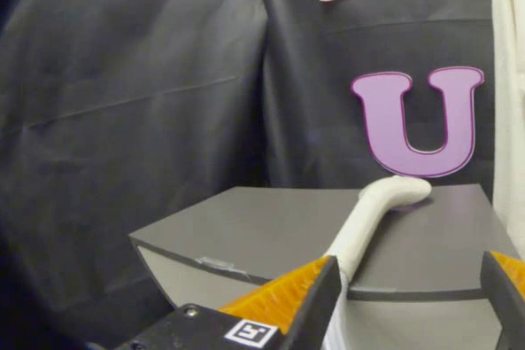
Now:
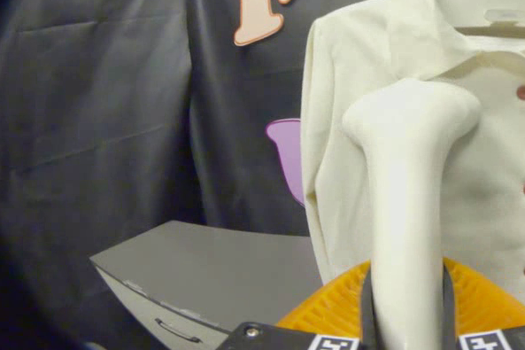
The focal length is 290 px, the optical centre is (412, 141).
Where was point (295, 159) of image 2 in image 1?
[384, 117]
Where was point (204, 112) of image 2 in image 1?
[278, 67]
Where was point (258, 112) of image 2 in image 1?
[341, 67]
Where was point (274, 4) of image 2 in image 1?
out of view
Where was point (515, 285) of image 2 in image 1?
out of view
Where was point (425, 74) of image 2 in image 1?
out of view
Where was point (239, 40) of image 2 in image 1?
out of view
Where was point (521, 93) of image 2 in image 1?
out of view
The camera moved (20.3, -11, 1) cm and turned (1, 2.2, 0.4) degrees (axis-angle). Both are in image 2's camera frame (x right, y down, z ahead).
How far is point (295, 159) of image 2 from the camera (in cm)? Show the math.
Match in image 1: (384, 117)
Lens distortion: too large to triangulate
Estimated depth ≈ 69.7 cm
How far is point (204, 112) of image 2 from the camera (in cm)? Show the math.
Match in image 1: (278, 67)
Lens distortion: too large to triangulate
Estimated depth ≈ 63.1 cm
